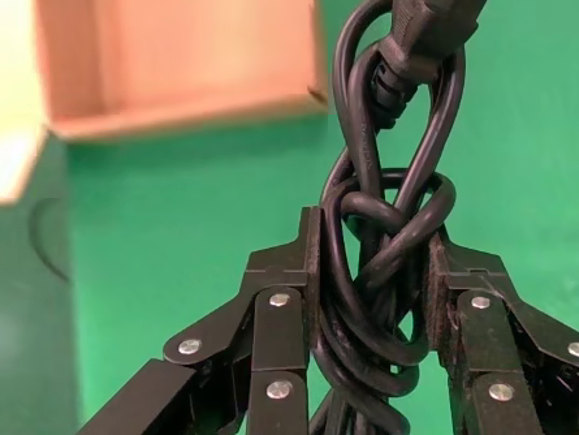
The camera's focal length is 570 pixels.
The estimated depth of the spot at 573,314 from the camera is 13.6 in.
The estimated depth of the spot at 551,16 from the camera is 13.4 in.
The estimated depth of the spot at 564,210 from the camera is 13.5 in.
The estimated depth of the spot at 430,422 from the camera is 14.6 in.
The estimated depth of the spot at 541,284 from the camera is 13.7 in.
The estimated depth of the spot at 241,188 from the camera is 15.6 in.
